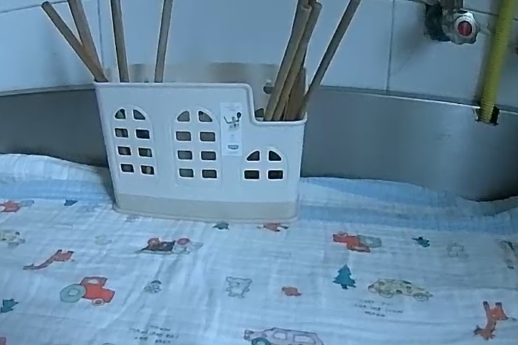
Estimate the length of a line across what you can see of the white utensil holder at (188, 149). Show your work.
Actual size ~ 18.6 cm
Edge pixels: (105, 141), (302, 144)
Size in the image = sqrt((302 - 105)**2 + (144 - 141)**2) = 197 px
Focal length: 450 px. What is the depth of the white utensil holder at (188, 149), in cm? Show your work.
Depth = focal length * actual size / size in the image = 450 * 18.6 / 197 = 42.5 cm
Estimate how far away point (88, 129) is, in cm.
51.4
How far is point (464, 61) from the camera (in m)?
0.43
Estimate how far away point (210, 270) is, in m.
0.37
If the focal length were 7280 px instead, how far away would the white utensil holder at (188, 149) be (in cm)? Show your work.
Depth = focal length * actual size / size in the image = 7280 * 18.6 / 197 = 687.4 cm
